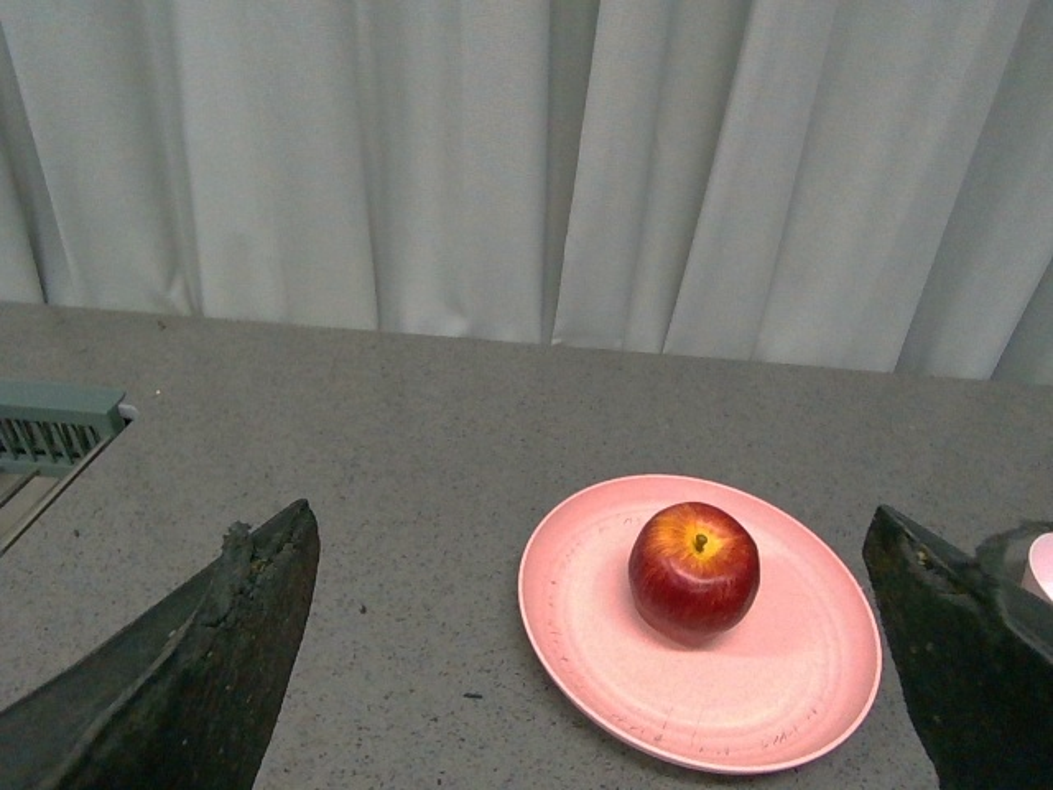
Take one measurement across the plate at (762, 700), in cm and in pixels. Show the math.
Real size ~ 22.2 cm
Edges: (530, 539), (868, 708)
Size in pixels = sqrt((868 - 530)**2 + (708 - 539)**2) = 378 px
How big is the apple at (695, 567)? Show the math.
Real size ~ 8.4 cm
Edges: (658, 631), (728, 514)
Size in pixels = sqrt((728 - 658)**2 + (631 - 514)**2) = 136 px
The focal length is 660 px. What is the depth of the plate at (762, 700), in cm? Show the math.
Depth = focal length * real size / size in pixels = 660 * 22.2 / 378 = 38.8 cm
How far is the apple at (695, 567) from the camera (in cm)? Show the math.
Depth = focal length * real size / size in pixels = 660 * 8.4 / 136 = 40.8 cm
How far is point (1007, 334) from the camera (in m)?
0.718
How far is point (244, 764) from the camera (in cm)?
8.0
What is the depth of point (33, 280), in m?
0.761
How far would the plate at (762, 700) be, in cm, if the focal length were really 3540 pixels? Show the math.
Depth = focal length * real size / size in pixels = 3540 * 22.2 / 378 = 207.9 cm
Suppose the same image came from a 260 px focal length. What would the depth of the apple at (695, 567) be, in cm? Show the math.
Depth = focal length * real size / size in pixels = 260 * 8.4 / 136 = 16.1 cm
